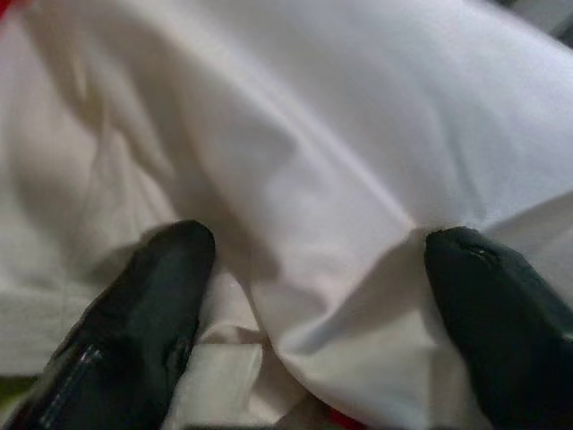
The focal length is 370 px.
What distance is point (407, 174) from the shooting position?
0.09m

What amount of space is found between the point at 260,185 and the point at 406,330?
2.03 inches

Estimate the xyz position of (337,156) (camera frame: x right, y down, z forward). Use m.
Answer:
(0.012, -0.015, 0.088)

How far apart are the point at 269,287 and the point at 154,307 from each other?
3.1cm

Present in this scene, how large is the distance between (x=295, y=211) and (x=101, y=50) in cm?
5.5

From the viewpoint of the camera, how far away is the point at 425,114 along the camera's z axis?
0.304 feet

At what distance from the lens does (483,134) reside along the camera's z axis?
0.310 feet

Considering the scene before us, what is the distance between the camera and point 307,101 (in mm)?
83

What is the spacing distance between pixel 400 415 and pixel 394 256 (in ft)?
0.12

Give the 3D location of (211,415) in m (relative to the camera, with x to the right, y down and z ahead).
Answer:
(-0.016, 0.041, 0.076)

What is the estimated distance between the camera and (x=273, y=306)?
0.298 ft

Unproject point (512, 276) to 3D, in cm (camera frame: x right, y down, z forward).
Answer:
(4.4, 1.2, 7.1)

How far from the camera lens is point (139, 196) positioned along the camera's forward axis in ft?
0.30

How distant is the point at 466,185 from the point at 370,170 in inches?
1.09

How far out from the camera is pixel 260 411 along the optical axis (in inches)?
3.37

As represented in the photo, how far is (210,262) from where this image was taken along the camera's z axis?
0.303ft

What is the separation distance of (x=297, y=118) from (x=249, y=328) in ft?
0.17

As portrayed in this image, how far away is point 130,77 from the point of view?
7.9 cm
